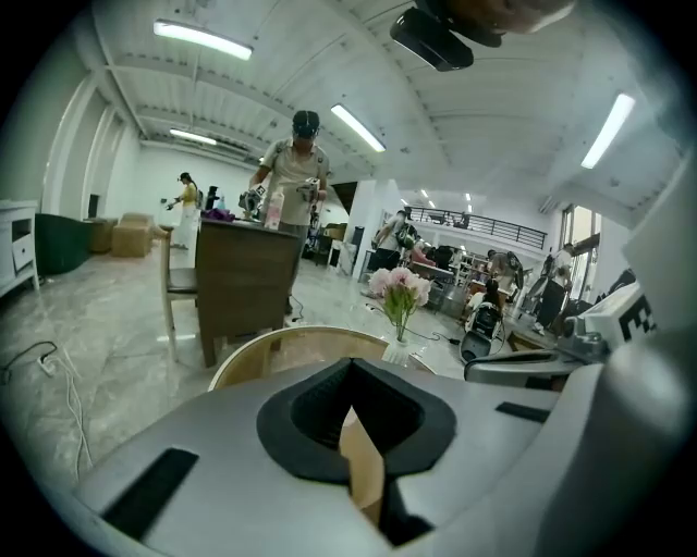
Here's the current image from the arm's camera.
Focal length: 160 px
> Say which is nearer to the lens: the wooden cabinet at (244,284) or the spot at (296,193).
The wooden cabinet at (244,284).
